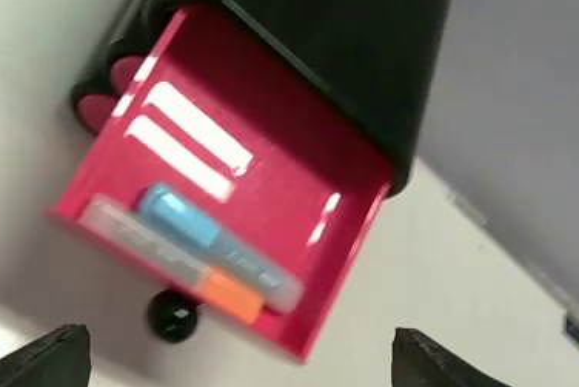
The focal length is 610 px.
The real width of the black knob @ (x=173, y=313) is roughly 3 centimeters.
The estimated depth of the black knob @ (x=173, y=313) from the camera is 33 centimeters.
